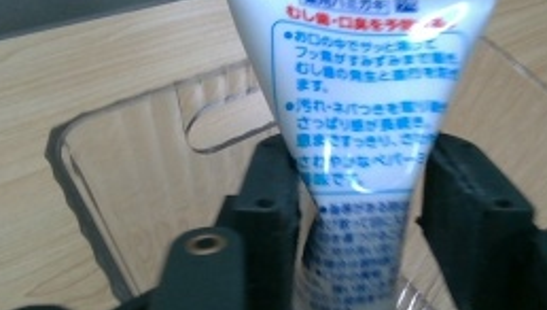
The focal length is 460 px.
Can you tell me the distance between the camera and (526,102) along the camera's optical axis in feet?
0.925

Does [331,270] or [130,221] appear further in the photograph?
[130,221]

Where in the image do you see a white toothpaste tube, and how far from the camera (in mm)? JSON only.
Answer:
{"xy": [363, 69], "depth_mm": 87}

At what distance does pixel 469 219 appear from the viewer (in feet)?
0.247

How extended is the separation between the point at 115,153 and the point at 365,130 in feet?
0.596

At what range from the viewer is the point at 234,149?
0.805 feet

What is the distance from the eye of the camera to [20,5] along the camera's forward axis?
1.382 meters

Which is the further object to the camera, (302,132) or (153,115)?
(153,115)

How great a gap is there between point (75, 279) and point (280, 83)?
14.5 centimetres

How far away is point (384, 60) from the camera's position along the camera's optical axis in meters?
0.087

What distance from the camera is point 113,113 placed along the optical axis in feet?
0.858

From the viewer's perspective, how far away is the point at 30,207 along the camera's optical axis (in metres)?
0.217

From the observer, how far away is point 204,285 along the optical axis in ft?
0.202

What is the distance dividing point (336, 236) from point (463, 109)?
0.719ft

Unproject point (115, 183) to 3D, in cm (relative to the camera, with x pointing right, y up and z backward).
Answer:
(-7.5, -1.4, -22.8)

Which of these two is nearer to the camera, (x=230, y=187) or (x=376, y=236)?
(x=376, y=236)

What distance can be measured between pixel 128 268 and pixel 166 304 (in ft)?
0.485

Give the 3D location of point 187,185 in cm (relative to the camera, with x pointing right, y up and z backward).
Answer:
(-4.1, -1.5, -22.7)

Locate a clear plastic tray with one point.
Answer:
[128, 168]
